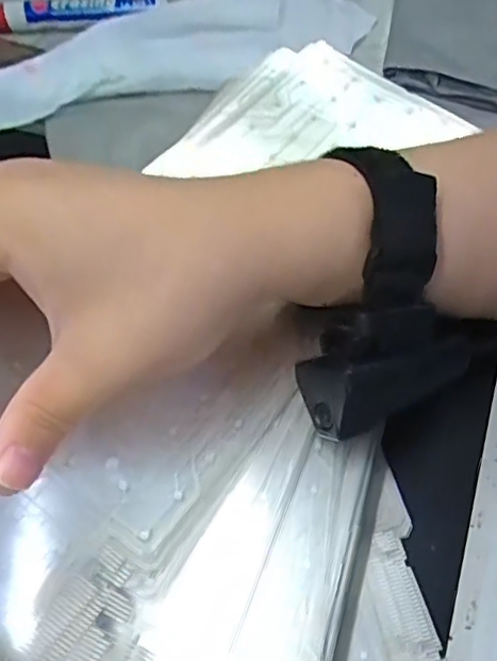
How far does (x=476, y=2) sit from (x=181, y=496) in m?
0.379

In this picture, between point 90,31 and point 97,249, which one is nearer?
point 97,249

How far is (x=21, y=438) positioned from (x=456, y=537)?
0.177 m

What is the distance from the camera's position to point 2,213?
0.192 metres

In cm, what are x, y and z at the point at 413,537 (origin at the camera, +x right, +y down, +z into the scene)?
(7.2, 9.0, 25.1)

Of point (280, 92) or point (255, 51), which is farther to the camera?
point (255, 51)

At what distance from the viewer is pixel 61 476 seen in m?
0.225

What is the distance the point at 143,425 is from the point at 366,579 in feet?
0.362

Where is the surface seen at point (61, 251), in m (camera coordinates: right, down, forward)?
(-0.053, -0.021, 0.194)

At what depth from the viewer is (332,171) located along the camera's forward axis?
0.742 ft

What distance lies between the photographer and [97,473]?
23.0cm

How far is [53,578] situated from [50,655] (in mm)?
24

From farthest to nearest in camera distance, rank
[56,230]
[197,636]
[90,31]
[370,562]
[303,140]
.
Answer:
[90,31] → [303,140] → [370,562] → [197,636] → [56,230]

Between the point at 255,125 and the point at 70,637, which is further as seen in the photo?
the point at 255,125

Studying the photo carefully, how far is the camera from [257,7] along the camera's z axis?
0.435 meters

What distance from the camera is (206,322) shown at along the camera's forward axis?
0.203 meters

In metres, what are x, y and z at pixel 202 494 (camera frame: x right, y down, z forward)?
(-0.017, 0.064, 0.233)

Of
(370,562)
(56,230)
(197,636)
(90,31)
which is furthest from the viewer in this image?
(90,31)

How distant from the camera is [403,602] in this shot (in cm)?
23.4

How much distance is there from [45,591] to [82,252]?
0.111 metres

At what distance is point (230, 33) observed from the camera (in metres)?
0.436

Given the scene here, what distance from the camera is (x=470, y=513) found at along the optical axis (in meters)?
0.254

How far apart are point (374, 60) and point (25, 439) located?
0.329 m
